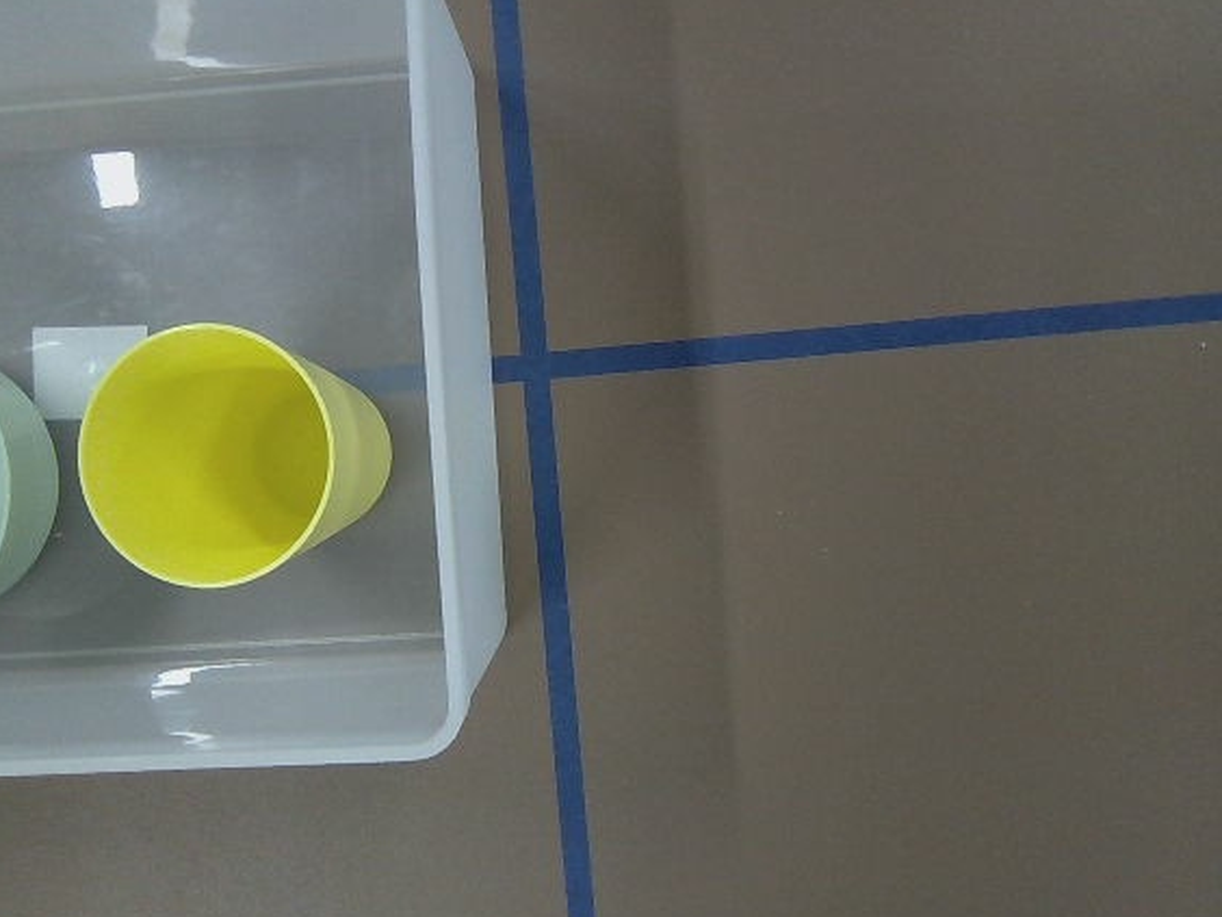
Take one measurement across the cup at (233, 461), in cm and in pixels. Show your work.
True size ≈ 8.6 cm
Opposite edges: (158, 333), (290, 558)
Size in the image = √((290 - 158)² + (558 - 333)²) = 261 px
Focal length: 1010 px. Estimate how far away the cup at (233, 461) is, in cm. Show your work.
Depth = focal length × true size / size in the image = 1010 × 8.6 / 261 = 33.3 cm
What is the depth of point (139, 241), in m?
0.373
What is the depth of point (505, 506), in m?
0.369
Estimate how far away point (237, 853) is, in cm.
37.5
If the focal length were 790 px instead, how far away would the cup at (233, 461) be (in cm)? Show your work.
Depth = focal length × true size / size in the image = 790 × 8.6 / 261 = 26.0 cm
